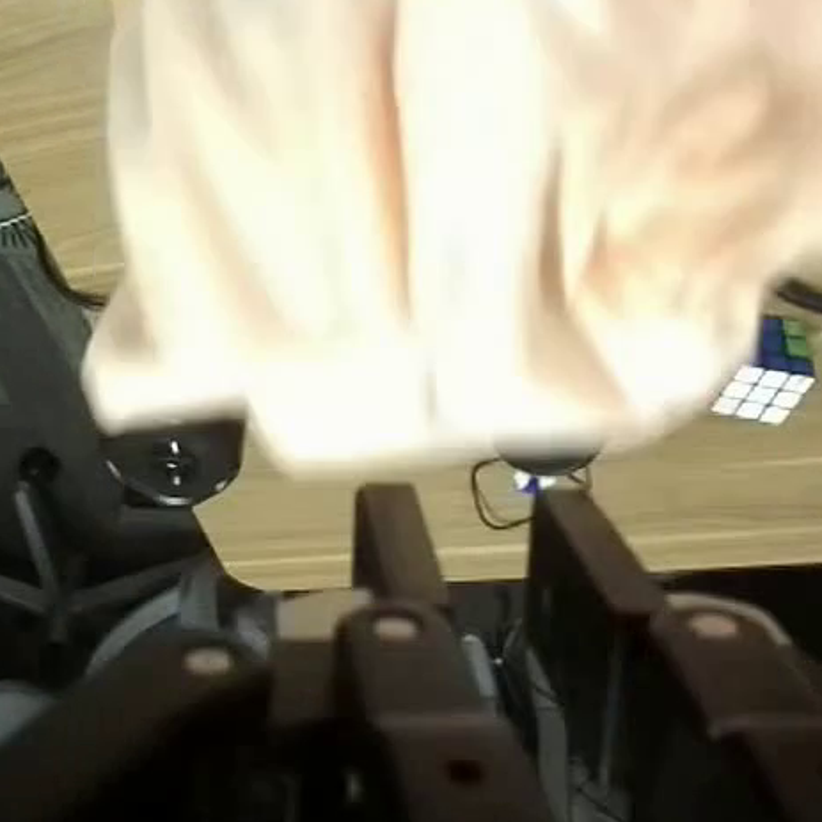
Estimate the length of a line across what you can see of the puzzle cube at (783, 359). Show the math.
True span ≈ 8.4 cm
Edges: (748, 420), (803, 325)
Apparent span = √((803 - 748)² + (420 - 325)²) = 110 px
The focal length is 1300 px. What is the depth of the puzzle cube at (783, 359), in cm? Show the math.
Depth = focal length × true span / apparent span = 1300 × 8.4 / 110 = 99.3 cm
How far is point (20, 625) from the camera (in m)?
3.17
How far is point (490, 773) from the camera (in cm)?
9.8
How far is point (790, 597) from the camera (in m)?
2.39
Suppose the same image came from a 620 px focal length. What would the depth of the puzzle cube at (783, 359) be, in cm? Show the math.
Depth = focal length × true span / apparent span = 620 × 8.4 / 110 = 47.3 cm
